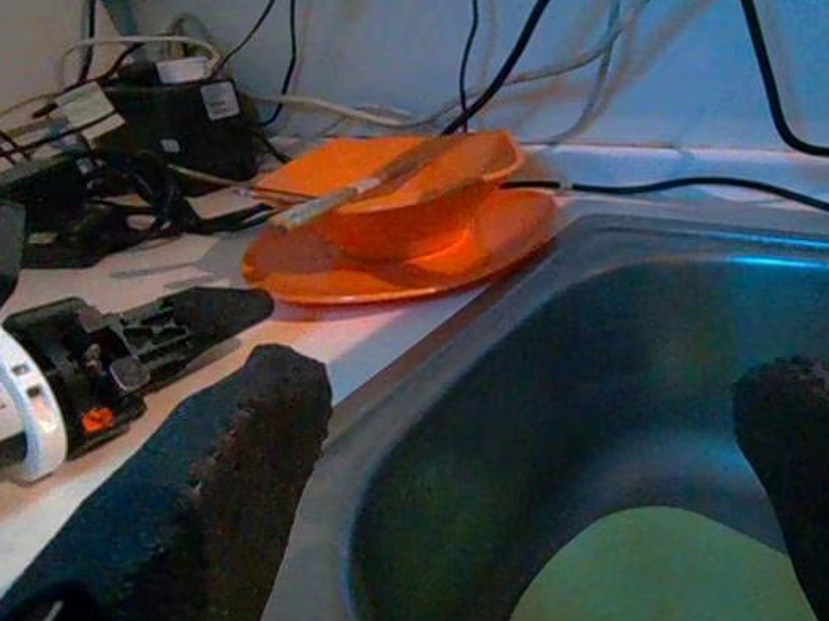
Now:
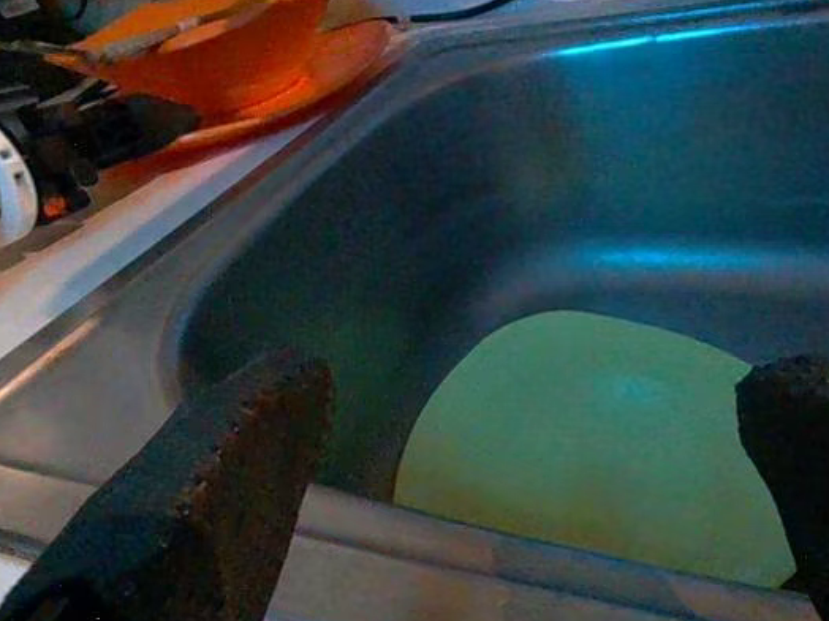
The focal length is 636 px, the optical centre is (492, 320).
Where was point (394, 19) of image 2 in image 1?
[557, 185]
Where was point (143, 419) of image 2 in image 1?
out of view
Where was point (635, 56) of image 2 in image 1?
[798, 277]
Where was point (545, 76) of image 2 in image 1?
[703, 278]
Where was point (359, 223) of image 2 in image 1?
[507, 400]
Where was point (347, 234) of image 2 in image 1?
[495, 411]
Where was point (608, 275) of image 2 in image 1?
[730, 477]
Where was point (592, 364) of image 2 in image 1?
[707, 579]
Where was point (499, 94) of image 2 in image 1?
[654, 286]
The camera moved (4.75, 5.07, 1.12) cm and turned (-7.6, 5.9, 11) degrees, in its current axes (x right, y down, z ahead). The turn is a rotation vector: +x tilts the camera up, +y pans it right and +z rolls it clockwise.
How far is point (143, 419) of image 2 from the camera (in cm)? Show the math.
In image 1: out of view, so can't triangulate
Depth: about 18.4 cm
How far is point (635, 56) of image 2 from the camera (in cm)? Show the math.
In image 1: (798, 277)
Lens distortion: small
With the camera's turn undone = (798, 277) rotated by (7.6, -5.9, -11) degrees = (706, 144)
Disparity in y = 144 - 56 = 88 px
Pixels from centre = 144 - 320 = -176 px
Depth = (focal length * move down - pixels from centre * move ahead) / disparity = (636 * 5.07 - (-176) * 1.12) / 88 = (3224.52 - (-197.12)) / 88 = 3421.64 / 88 = 38.9 cm
